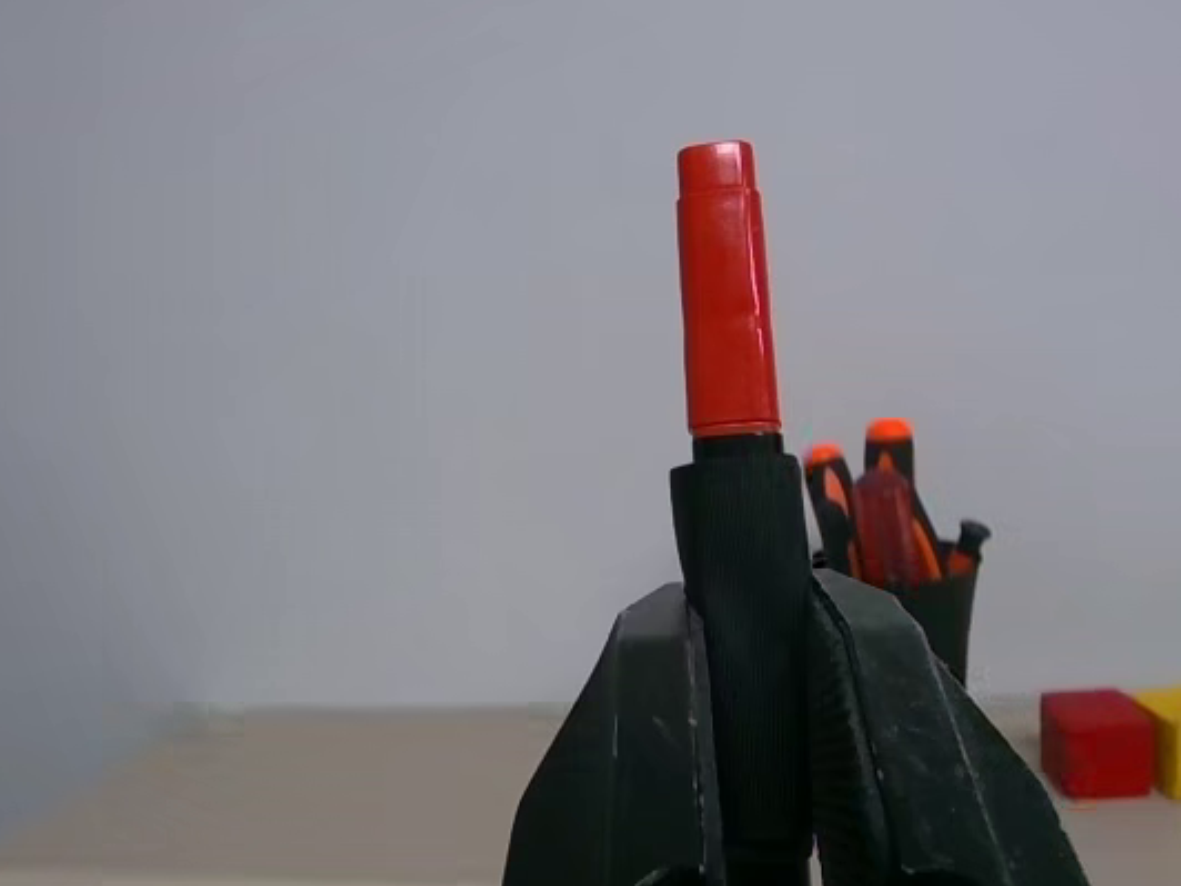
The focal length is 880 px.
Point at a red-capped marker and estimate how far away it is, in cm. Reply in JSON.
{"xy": [724, 300], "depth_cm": 9.8}
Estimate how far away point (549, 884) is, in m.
0.060
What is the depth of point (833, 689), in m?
0.076
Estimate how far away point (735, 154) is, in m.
0.099
